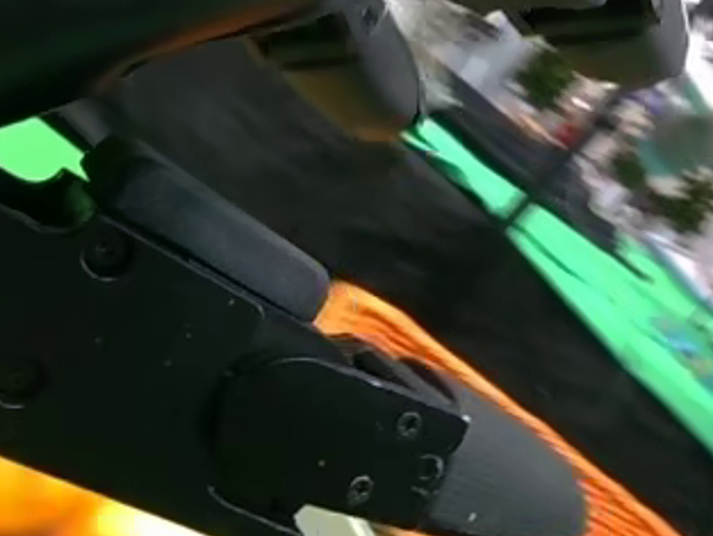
In this image, which is closer: the spot at pixel (x=372, y=197) or the spot at pixel (x=652, y=156)? Tell me briefly. It's the spot at pixel (x=372, y=197).
Is the separation between the spot at pixel (x=700, y=530) and the camera under 500 mm? (yes/no) No
What's the depth to the spot at pixel (x=481, y=174) in mm? Tell me briefly. Close to 1021 mm.
Report the depth value at the spot at pixel (x=677, y=486). [mm] Tell me briefly. Roughly 1008 mm from the viewpoint.
Guess how far the spot at pixel (x=461, y=208) is from the lens. [mm] Tell me briefly. I'd estimate 962 mm.
Estimate the true distance between the spot at pixel (x=290, y=206) and the spot at pixel (x=652, y=156). [mm] Tell me briefly. Best guess: 734 mm.
Between the spot at pixel (x=700, y=530) and the spot at pixel (x=461, y=208), how far is it in mm? Tell me briefly. approx 472 mm
